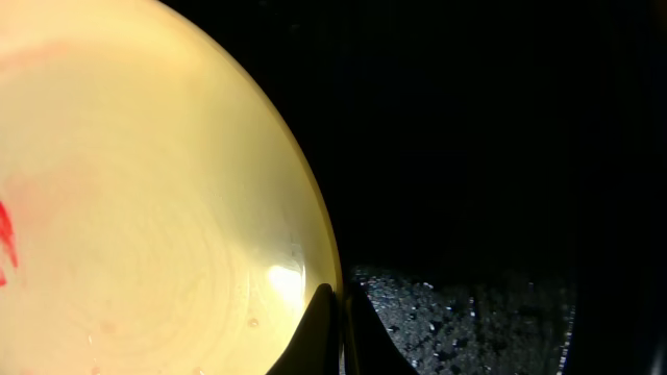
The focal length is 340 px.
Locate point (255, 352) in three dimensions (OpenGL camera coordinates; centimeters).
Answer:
(-2.4, -5.4, -11.0)

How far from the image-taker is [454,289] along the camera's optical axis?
110mm

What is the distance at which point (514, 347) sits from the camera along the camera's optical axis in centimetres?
10.9

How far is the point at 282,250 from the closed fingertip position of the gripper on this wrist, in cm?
2.2

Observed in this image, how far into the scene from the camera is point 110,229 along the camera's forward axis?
0.112 m

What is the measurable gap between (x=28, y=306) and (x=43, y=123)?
0.228 feet

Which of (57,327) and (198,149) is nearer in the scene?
(198,149)

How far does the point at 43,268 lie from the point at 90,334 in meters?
0.029

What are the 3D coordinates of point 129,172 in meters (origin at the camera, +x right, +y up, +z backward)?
(-0.065, 0.004, -0.108)

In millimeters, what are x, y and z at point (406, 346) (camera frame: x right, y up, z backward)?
(26, -55, -115)

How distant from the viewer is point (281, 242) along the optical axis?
0.102 meters

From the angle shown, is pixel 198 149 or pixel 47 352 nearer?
pixel 198 149

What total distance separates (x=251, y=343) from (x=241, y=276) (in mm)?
23

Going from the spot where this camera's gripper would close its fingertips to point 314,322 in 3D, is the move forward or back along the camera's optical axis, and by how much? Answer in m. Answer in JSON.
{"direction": "back", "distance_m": 0.024}

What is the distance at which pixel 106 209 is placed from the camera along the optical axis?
11.2cm

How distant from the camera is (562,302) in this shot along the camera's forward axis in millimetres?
104

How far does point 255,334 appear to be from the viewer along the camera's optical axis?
0.109 meters

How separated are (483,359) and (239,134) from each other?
0.107 m

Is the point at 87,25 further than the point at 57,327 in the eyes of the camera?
No

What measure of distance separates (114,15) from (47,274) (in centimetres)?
9.3

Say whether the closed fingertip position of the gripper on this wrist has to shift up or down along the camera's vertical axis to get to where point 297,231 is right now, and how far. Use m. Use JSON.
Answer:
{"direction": "up", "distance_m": 0.021}

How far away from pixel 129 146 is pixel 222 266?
4.8cm

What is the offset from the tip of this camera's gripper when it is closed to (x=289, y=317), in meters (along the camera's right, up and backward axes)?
(-0.013, -0.006, -0.011)

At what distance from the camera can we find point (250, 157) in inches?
3.95

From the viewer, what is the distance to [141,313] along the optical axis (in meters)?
0.114
